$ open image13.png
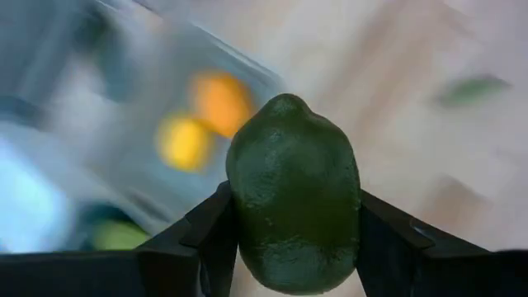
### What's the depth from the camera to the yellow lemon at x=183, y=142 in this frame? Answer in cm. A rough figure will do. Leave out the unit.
30

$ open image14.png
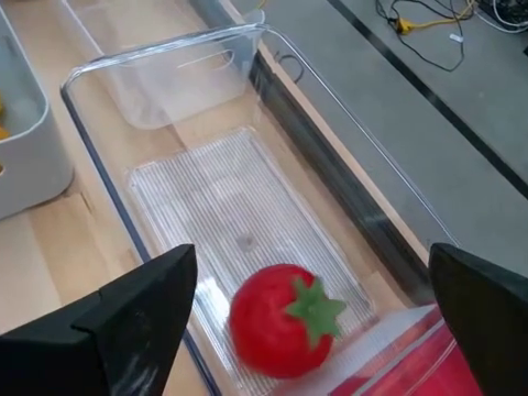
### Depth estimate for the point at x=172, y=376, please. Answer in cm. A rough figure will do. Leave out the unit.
24

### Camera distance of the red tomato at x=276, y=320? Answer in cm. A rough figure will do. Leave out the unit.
20

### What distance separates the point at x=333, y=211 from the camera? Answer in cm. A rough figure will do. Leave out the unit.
32

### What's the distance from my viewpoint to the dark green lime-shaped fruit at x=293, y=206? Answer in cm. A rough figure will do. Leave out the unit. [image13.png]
8

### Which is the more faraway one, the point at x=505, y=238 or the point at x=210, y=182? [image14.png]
point at x=505, y=238

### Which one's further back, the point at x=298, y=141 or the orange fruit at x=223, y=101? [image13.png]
orange fruit at x=223, y=101

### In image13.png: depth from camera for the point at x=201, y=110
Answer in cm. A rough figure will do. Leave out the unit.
29

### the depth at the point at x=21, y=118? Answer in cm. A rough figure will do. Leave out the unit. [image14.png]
31

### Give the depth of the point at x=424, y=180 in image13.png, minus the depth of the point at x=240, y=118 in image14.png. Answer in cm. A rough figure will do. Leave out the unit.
-7

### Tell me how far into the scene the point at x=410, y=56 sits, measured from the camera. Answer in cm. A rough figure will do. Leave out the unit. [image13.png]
29

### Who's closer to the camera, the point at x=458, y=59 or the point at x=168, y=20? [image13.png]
point at x=458, y=59

